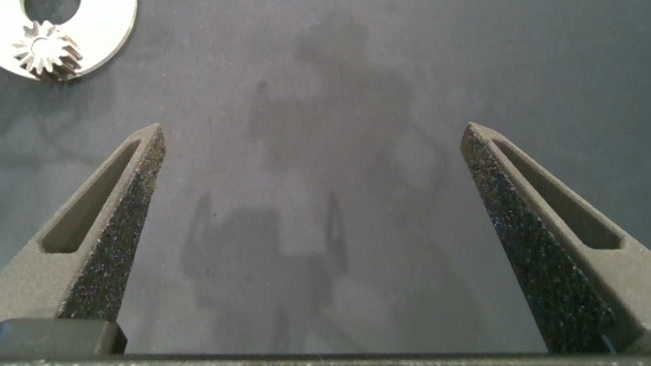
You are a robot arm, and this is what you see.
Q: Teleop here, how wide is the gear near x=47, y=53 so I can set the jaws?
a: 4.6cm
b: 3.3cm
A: a
